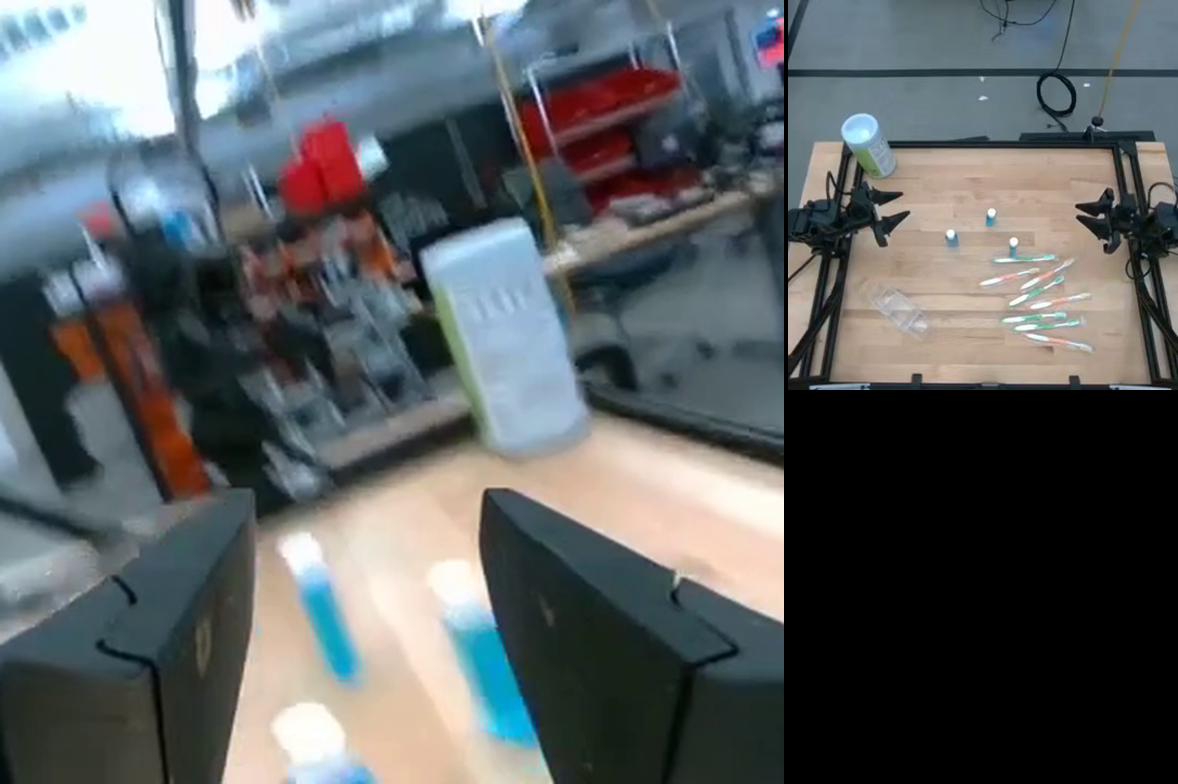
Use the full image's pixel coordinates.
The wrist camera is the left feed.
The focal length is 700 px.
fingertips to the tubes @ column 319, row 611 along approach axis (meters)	0.27
